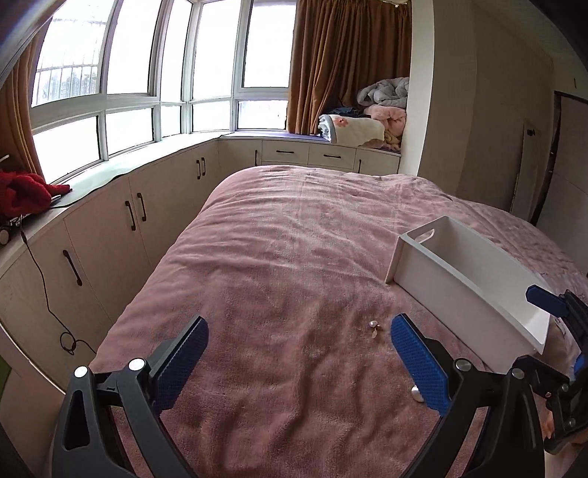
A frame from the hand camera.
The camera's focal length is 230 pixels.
Checking the spot at pixel (355, 177) against the spot at pixel (347, 239), the one with less depth is the spot at pixel (347, 239).
Measured from the camera, the farther of the spot at pixel (227, 89) and the spot at pixel (258, 437) is the spot at pixel (227, 89).
The spot at pixel (424, 333) lies at roughly 27.0 centimeters from the camera.
The estimated depth of the spot at pixel (214, 254) from the camera is 38.5 centimeters.
